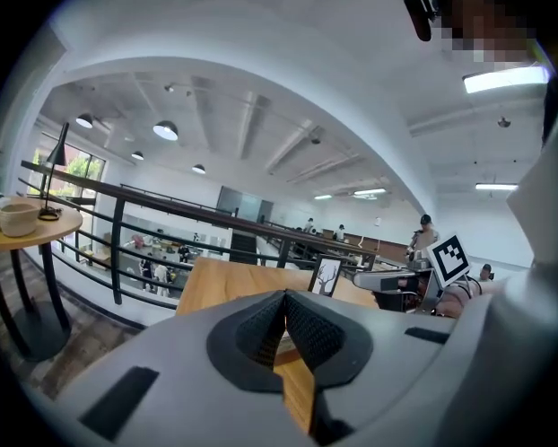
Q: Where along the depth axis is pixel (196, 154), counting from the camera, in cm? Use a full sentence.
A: In this image, the depth of pixel (196, 154) is roughly 501.7 centimeters.
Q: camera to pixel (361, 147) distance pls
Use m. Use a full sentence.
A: In this image, the depth of pixel (361, 147) is roughly 1.362 meters.
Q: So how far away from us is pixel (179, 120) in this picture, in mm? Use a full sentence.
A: Pixel (179, 120) appears at a camera distance of 3331 millimeters.
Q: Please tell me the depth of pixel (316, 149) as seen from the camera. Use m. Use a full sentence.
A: Pixel (316, 149) is at a depth of 3.989 meters.
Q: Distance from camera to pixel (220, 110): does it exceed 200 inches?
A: No
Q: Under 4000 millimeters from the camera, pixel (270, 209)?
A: No
